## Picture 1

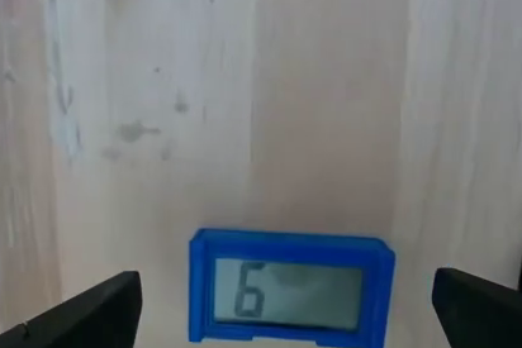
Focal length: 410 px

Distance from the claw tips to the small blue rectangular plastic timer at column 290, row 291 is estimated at 22 mm.
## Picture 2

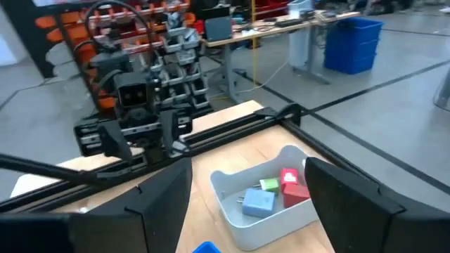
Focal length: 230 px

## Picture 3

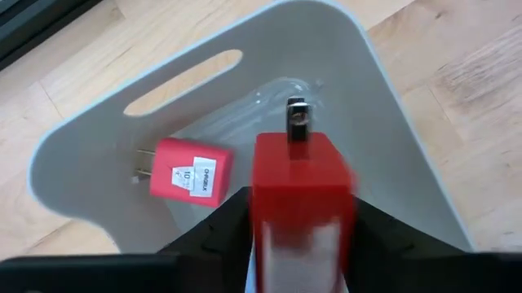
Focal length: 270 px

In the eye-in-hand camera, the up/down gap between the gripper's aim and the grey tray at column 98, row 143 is 21 mm up.
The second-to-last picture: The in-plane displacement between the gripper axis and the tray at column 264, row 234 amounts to 50 mm to the right and 229 mm down.
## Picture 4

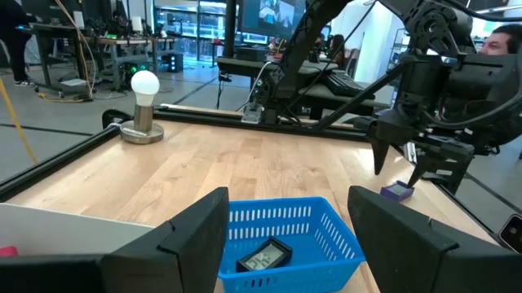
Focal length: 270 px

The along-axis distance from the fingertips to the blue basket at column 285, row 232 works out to 198 mm.
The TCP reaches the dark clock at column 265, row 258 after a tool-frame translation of 8 mm to the left, 166 mm down and 146 mm forward.
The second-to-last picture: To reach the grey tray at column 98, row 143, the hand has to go left.
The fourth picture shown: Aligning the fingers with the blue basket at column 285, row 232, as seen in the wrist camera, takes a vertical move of 170 mm down.
